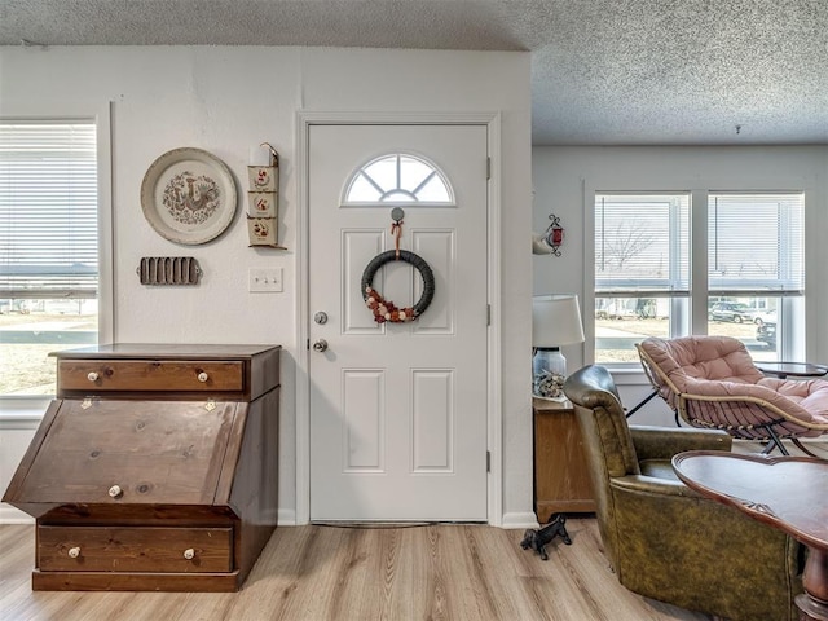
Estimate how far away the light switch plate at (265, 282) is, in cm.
229.3
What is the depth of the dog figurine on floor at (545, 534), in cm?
207.6
